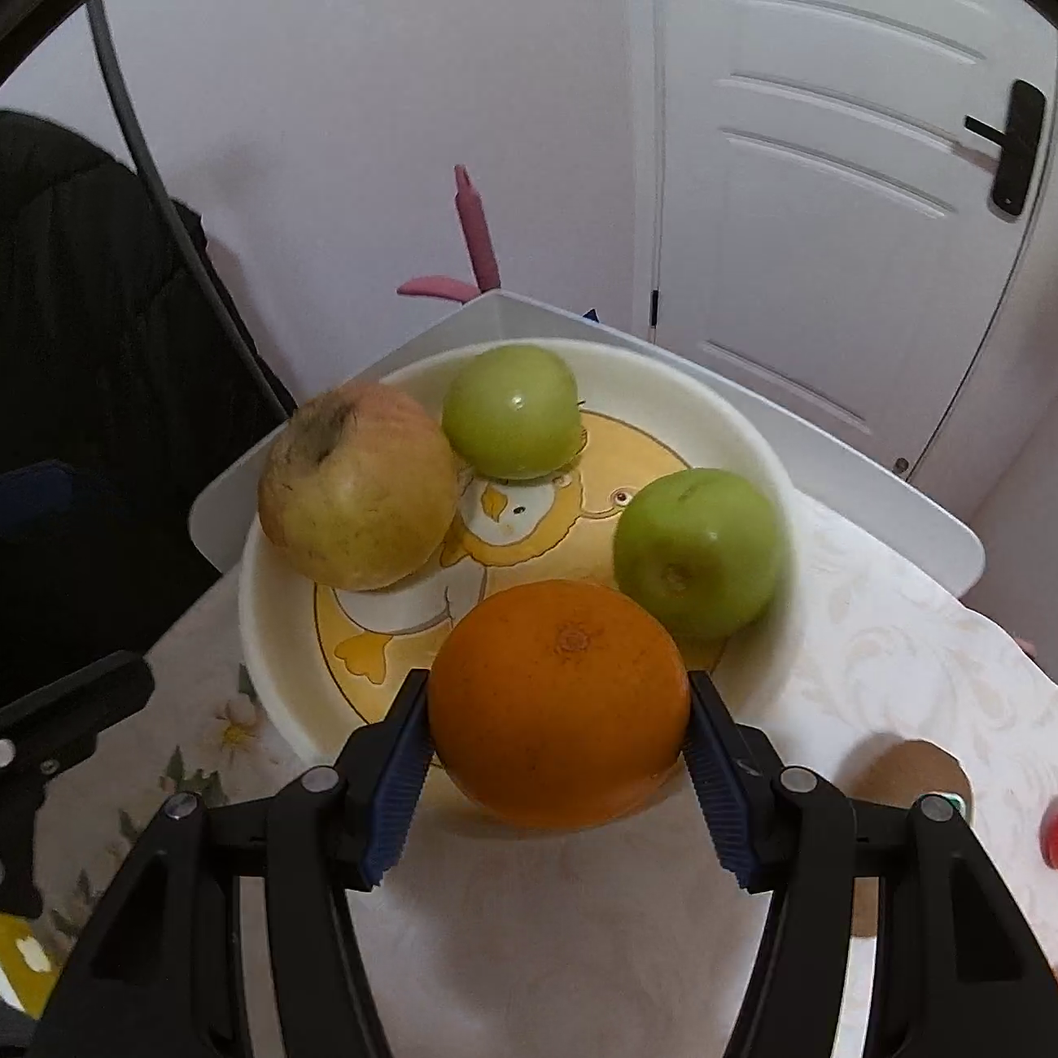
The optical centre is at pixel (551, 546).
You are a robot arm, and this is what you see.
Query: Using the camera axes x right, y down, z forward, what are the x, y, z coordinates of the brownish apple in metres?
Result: (-0.055, -0.021, 0.133)
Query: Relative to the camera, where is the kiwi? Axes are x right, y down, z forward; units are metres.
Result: (0.103, 0.062, 0.107)
